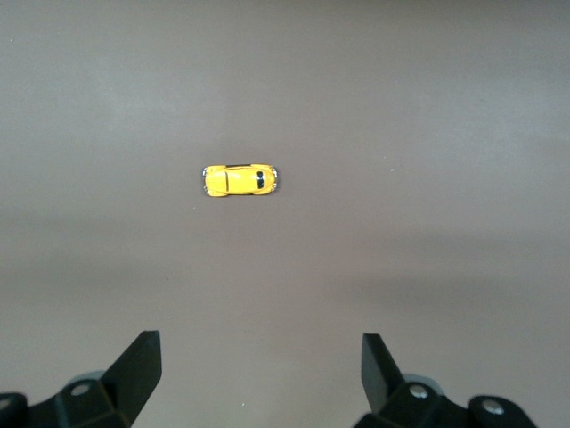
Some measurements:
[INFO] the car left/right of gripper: left
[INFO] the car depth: 509 millimeters
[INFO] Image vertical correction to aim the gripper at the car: up
